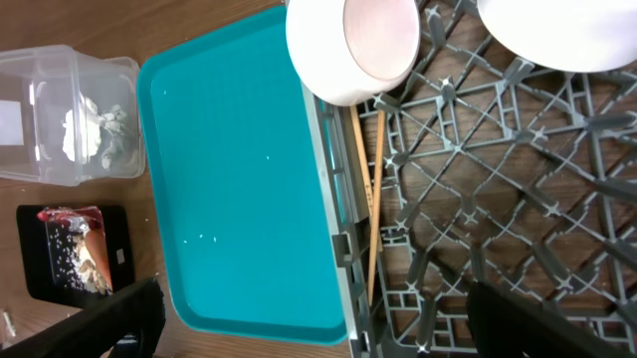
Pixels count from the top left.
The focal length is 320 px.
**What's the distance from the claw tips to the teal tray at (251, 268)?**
~37.1 cm

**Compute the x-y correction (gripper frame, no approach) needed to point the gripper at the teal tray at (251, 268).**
left: 9.0 cm / down: 22.8 cm

